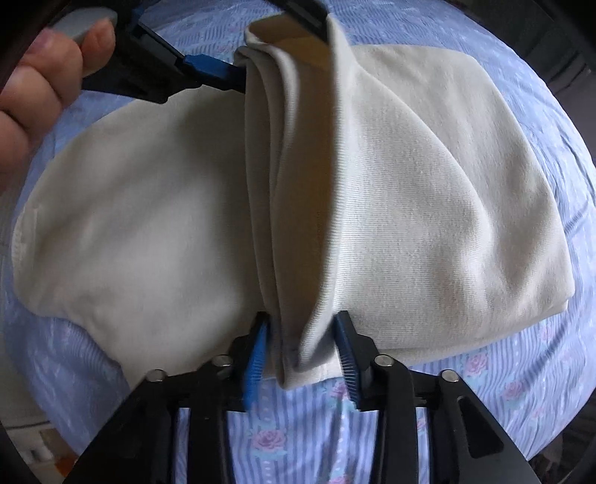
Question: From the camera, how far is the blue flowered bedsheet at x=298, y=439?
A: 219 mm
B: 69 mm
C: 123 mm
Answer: C

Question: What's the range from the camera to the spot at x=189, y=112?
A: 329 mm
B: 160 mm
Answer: B

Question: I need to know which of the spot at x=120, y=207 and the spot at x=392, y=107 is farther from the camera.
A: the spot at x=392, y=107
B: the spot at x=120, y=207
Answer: B

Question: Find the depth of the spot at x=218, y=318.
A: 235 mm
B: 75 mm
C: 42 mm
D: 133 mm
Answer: D

